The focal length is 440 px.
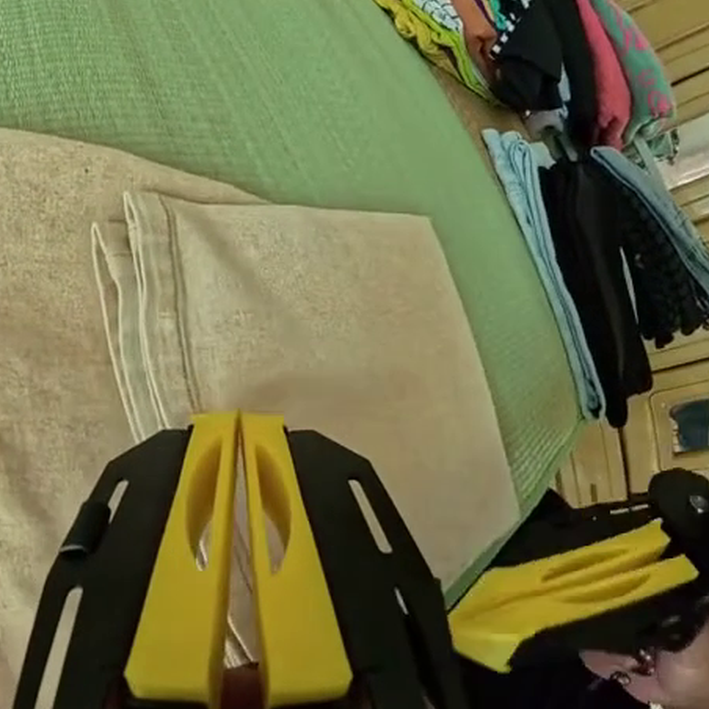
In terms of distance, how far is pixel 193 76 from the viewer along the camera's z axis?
40.9 centimetres

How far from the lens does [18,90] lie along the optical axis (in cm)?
27.0

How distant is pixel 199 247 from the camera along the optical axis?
11.96 inches

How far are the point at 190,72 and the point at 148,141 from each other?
132 mm

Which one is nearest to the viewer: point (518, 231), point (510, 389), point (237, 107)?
point (237, 107)

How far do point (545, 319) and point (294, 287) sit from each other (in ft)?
2.023

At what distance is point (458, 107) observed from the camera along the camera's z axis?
0.913m

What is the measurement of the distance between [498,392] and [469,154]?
491 millimetres

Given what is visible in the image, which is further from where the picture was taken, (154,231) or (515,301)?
(515,301)

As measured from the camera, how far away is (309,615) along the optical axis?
6.6 cm

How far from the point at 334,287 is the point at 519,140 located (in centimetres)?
76.1

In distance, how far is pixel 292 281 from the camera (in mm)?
360

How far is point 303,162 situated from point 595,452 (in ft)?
6.998

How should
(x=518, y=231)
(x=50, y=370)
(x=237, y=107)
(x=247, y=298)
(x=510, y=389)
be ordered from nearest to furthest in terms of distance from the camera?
(x=50, y=370) → (x=247, y=298) → (x=237, y=107) → (x=510, y=389) → (x=518, y=231)

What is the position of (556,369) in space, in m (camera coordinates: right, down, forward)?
(0.373, 0.016, 0.790)

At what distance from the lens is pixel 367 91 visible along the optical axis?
635mm

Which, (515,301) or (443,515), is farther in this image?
(515,301)

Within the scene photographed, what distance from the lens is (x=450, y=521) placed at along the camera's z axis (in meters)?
0.409

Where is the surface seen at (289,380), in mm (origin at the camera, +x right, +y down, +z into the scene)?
(-49, 19, 332)

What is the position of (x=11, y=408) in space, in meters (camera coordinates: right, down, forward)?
(-0.193, 0.024, 0.198)

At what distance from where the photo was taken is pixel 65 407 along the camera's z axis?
0.732ft

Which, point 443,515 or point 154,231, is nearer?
point 154,231
